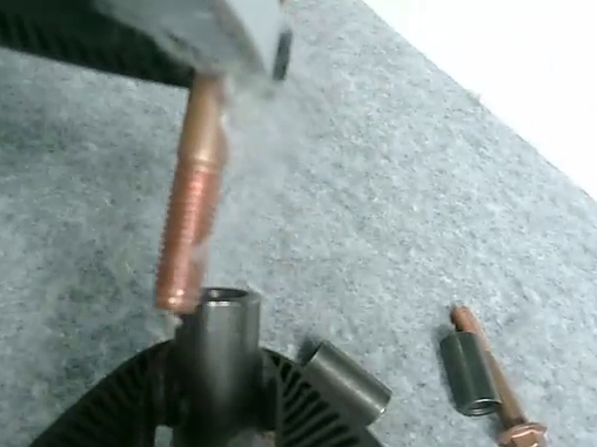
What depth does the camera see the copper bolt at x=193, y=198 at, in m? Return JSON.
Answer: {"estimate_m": 0.096}
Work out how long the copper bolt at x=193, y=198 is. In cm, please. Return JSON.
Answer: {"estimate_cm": 4.4}
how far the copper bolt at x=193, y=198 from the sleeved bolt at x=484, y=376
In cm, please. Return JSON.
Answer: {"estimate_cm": 17.9}
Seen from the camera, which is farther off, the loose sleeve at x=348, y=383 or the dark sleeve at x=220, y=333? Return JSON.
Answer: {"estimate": "loose sleeve"}
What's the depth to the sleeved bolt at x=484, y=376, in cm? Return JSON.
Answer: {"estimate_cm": 22.3}
